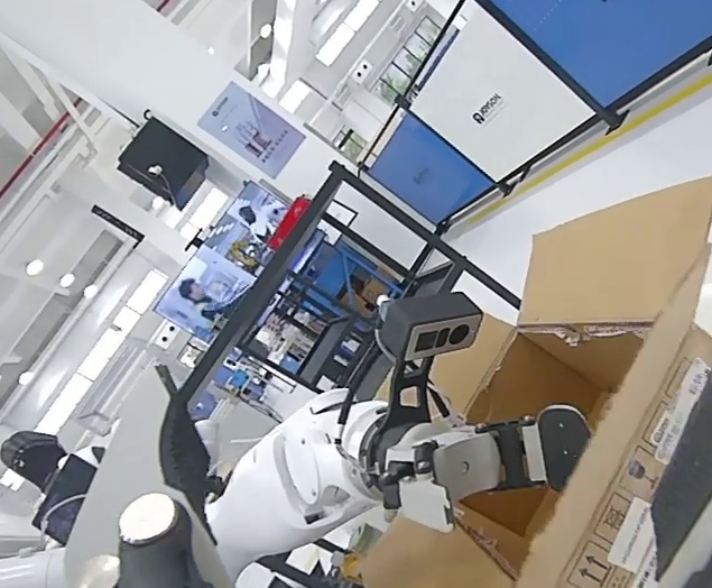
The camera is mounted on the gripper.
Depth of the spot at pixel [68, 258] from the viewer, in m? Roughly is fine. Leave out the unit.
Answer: 6.12
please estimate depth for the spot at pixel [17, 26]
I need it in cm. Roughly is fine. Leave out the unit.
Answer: 402
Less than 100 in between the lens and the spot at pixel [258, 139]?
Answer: nope
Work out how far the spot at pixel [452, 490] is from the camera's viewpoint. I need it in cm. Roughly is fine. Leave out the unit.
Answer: 35
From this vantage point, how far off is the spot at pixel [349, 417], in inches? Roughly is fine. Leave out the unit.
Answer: 18
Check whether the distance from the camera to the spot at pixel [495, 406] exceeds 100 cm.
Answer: nope
